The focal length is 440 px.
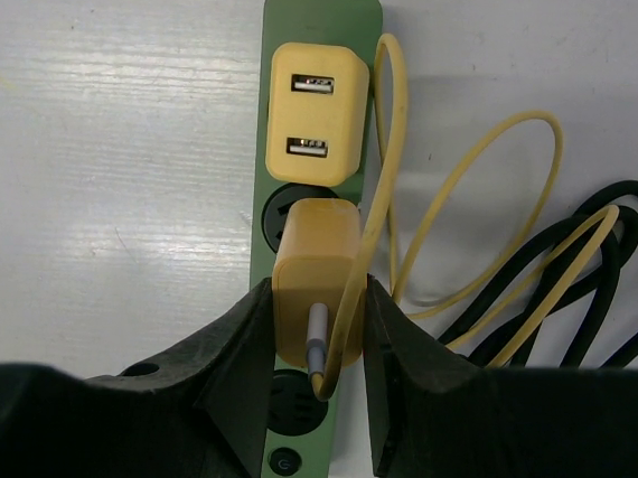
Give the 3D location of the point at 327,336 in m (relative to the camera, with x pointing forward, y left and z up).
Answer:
(0.094, -0.002, -0.021)

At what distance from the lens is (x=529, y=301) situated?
0.667 ft

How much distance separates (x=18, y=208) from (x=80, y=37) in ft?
0.306

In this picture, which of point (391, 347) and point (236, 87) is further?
point (236, 87)

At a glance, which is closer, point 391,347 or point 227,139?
point 391,347

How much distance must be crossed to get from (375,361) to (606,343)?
19.6 centimetres

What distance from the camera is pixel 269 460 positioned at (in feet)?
0.207

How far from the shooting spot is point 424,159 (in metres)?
0.201

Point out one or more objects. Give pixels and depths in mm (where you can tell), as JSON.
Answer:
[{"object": "yellow cable", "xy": [518, 240]}, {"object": "green power strip", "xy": [318, 12], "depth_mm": 161}, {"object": "yellow USB charger", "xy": [313, 129], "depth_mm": 128}]

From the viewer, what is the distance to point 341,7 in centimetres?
16.0

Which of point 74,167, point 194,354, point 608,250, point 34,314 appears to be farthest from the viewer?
point 34,314

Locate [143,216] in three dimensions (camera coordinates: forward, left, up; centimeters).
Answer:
(22.4, 8.8, 1.1)

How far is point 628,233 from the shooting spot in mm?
194

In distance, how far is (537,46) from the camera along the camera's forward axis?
18.2 cm

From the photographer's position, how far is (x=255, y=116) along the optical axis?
20.4 centimetres

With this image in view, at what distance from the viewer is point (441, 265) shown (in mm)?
215

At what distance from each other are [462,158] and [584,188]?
0.058 metres

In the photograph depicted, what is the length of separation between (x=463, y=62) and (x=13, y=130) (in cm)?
21.6
